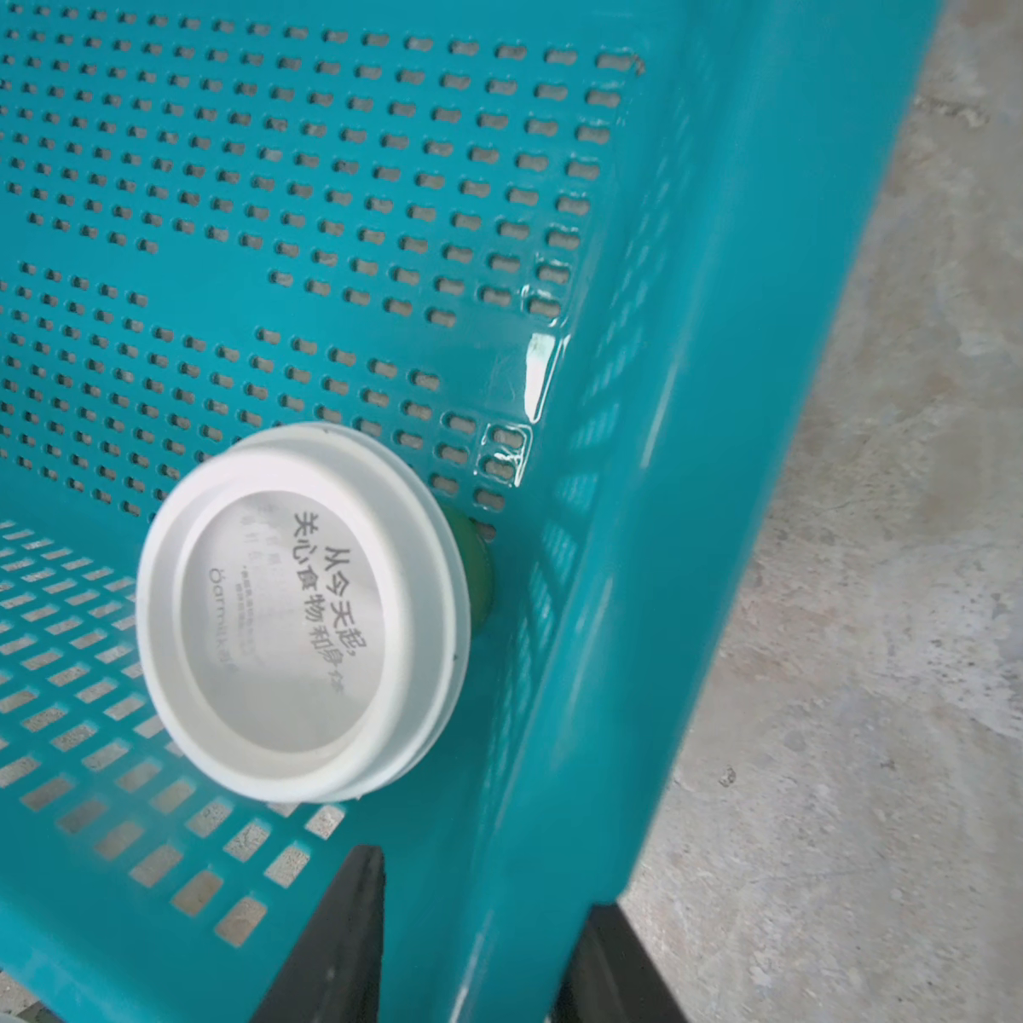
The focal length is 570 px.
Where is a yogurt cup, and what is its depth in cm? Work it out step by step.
Location: (304, 594)
Edge pixels: (139, 565), (466, 663)
Size in the image = √((466 − 139)² + (663 − 565)²) = 341 px
Real size ≈ 7.1 cm
Depth = focal length × real size / size in the image = 570 × 7.1 / 341 = 11.9 cm
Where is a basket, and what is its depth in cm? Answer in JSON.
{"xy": [54, 243], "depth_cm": 23.3}
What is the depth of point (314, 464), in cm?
10.6
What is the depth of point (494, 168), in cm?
17.3
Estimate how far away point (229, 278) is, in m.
0.21
